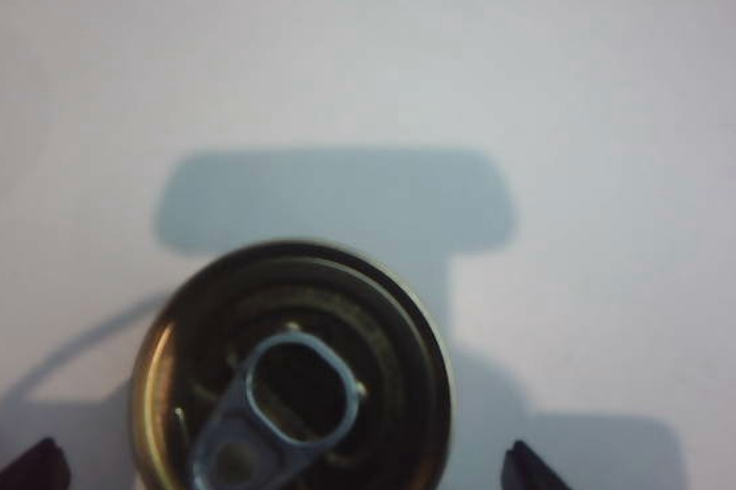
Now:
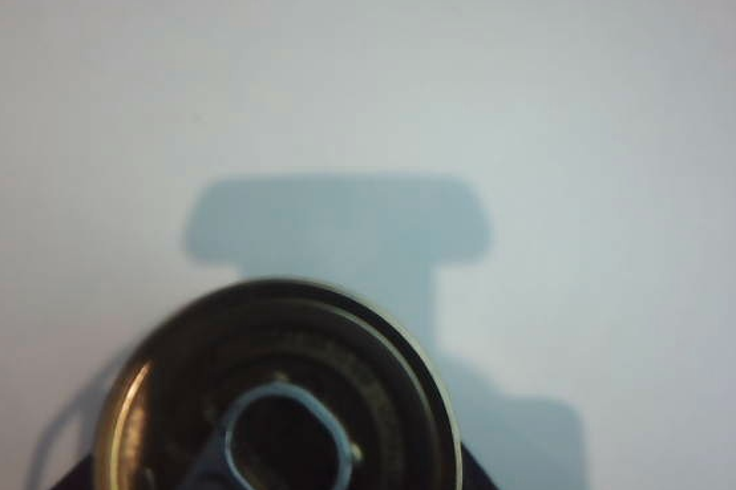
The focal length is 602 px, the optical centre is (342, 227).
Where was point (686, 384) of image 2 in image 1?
out of view
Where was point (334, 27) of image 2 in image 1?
out of view
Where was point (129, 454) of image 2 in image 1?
moved
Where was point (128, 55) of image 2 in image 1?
out of view
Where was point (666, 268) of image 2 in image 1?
out of view
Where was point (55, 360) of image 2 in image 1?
out of view
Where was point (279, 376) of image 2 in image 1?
moved
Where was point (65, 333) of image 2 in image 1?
out of view
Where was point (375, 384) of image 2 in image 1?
moved
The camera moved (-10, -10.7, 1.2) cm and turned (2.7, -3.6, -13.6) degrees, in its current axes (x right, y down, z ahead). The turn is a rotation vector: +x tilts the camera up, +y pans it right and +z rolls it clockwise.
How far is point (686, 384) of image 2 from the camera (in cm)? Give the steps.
Match in image 1: out of view, so can't triangulate
Depth by eye ≈ 14.9 cm
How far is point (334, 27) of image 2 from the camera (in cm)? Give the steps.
Match in image 1: out of view, so can't triangulate
Depth by eye ≈ 18.0 cm
